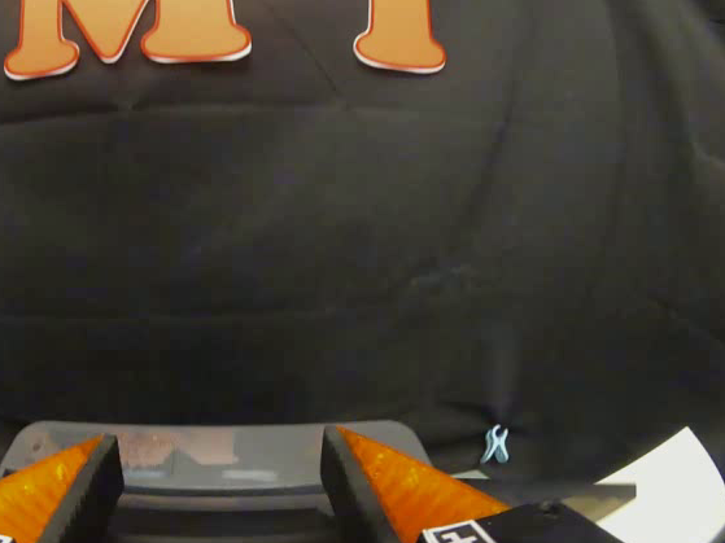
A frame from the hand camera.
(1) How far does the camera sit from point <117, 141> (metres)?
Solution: 0.505 m
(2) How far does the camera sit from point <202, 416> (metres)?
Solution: 0.801 m
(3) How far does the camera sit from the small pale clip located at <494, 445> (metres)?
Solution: 1.198 m
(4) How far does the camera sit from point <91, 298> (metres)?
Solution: 0.600 m
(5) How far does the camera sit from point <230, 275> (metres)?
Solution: 0.666 m
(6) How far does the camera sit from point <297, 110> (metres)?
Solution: 0.579 m
